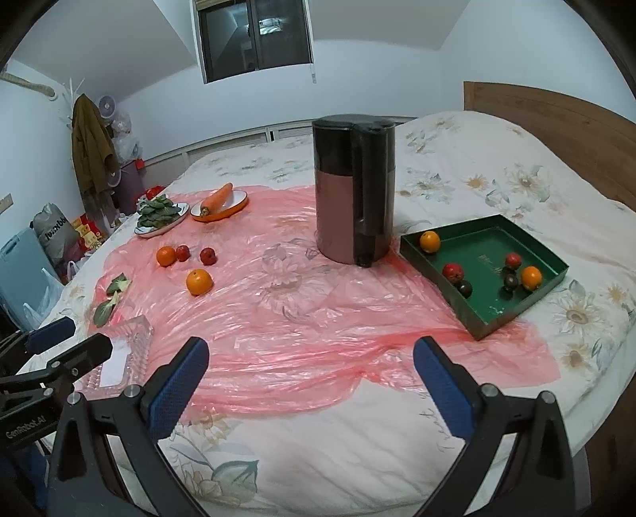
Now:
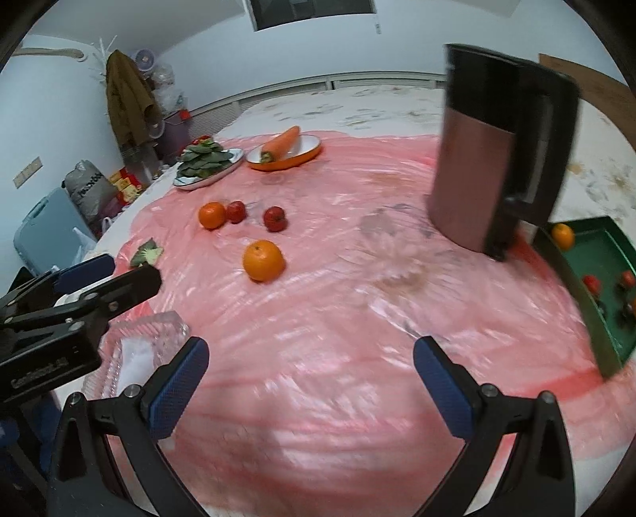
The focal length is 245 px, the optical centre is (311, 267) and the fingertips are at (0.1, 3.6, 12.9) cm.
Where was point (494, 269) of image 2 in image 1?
[359, 272]
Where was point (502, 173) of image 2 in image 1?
[352, 206]
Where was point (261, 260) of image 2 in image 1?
[197, 280]
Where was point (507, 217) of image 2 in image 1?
[361, 235]
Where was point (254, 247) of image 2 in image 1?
[192, 273]
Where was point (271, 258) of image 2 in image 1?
[203, 279]
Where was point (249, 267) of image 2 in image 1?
[189, 286]
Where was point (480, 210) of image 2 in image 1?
[343, 234]
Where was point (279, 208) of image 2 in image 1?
[211, 248]
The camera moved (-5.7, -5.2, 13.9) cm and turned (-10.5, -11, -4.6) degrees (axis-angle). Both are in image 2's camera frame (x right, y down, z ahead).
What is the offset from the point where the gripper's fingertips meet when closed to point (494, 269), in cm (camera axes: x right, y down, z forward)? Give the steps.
Same point in image 1: (359, 272)
Lens distortion: too large to triangulate
Depth ≈ 21.6 cm
Right of the camera ≈ 20.4 cm
Down from the camera ≈ 0.2 cm
From the fingertips = (right, down, depth) − fingertips = (20.4, 0.2, 21.6) − (0.1, 3.6, 12.9) = (20.3, -3.4, 8.7) cm
If I closed now, would that point be between the fingertips? no
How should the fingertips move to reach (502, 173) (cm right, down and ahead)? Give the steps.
Same point in image 1: (352, 206)
Lens distortion: too large to triangulate
Depth ≈ 17.6 cm
Right of the camera ≈ 19.1 cm
Down from the camera ≈ -9.3 cm
From the fingertips = (right, down, depth) − fingertips = (19.1, -9.3, 17.6) − (0.1, 3.6, 12.9) = (19.0, -12.9, 4.7) cm
If I closed now, would that point be between the fingertips? no
